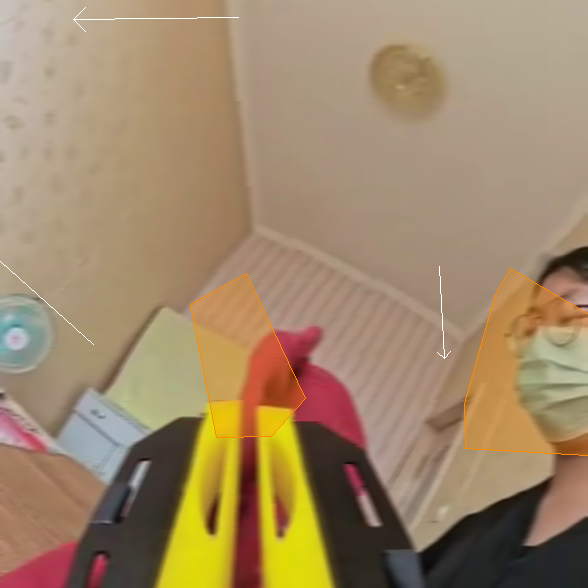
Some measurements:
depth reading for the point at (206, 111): 3.30 m
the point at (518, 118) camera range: 2.56 m
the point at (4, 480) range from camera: 0.96 m
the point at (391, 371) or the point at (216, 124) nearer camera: the point at (216, 124)
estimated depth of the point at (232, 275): 4.52 m
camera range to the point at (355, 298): 4.50 m
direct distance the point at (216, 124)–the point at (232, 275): 1.74 m
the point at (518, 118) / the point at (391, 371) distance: 2.75 m
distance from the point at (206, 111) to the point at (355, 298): 2.57 m
